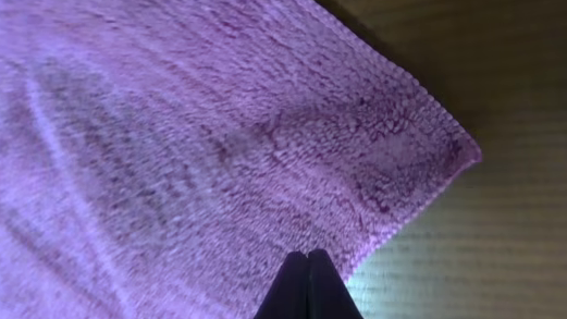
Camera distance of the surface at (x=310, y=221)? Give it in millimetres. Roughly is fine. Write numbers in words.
one hundred twenty-five millimetres

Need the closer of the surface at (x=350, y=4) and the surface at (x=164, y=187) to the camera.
the surface at (x=350, y=4)

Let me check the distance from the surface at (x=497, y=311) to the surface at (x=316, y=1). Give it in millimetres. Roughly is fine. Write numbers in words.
one hundred eighteen millimetres

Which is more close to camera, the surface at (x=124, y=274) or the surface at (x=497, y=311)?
the surface at (x=497, y=311)

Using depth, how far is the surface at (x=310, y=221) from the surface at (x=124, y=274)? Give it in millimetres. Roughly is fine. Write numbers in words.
eighty-nine millimetres

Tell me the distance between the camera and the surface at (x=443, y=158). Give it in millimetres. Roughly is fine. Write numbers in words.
one hundred seven millimetres

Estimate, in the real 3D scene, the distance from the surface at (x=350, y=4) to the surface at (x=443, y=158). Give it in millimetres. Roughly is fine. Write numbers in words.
fifty-five millimetres

